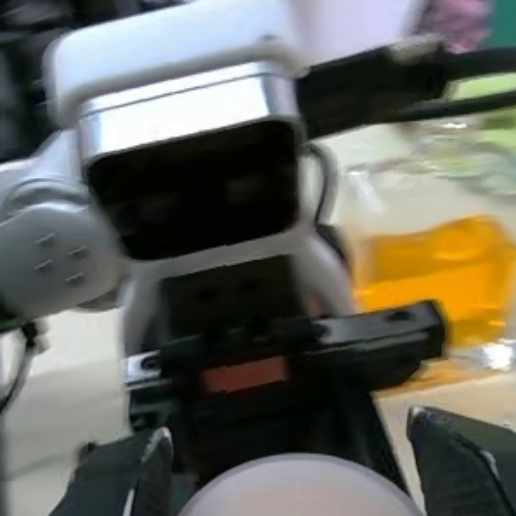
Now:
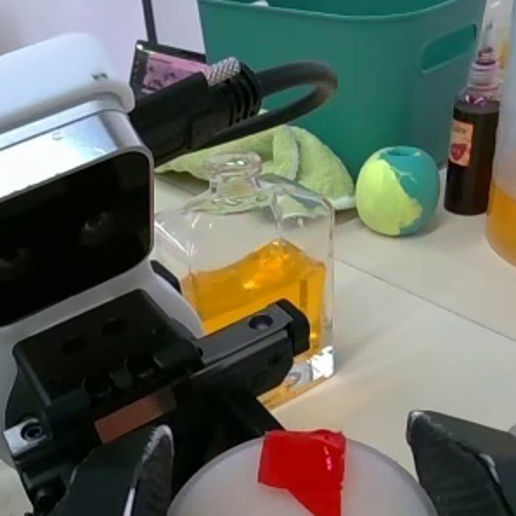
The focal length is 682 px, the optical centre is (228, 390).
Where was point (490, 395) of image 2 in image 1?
out of view
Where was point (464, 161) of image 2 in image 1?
out of view
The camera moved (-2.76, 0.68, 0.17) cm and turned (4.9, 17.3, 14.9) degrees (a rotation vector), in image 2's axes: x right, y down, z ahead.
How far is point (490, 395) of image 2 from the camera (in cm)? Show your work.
Same point in image 1: out of view, so can't triangulate
Depth ~ 38.7 cm
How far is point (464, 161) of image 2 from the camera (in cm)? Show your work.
Same point in image 1: out of view, so can't triangulate
Depth ~ 53.2 cm
